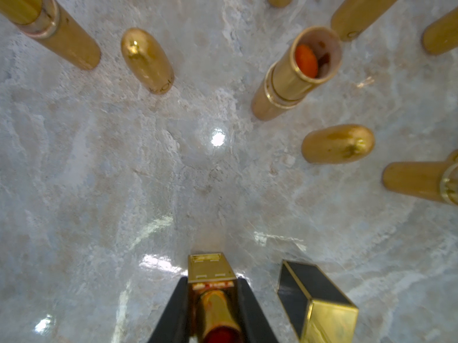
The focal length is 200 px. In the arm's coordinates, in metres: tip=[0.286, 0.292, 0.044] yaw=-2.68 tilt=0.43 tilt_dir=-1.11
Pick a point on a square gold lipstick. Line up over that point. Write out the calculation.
Square gold lipstick: at (211, 303)
Going straight down, the gripper lands at: (217, 287)
Offset right in the image ≈ -0.002 m
Offset up in the image ≈ 0.009 m, after correcting for the viewing angle (in raw pixels, the point is below the landing spot)
Image right, in the arm's axes = (cos(yaw), sin(yaw)) = (cos(-2.68), sin(-2.68)) = (-0.895, -0.445)
Image up, in the arm's axes = (-sin(yaw), cos(yaw)) = (0.445, -0.895)
Move = offset right × image right + offset up × image up = -0.002 × (-0.895, -0.445) + 0.009 × (0.445, -0.895) = (0.006, -0.007) m
New position = tip + move = (0.286, 0.292) + (0.006, -0.007) = (0.292, 0.285) m
Distance to move = √(0.006² + (-0.007)²) = 0.009 m
Lined up before moving (within 0.02 m)? 0.009 < 0.02, so yes
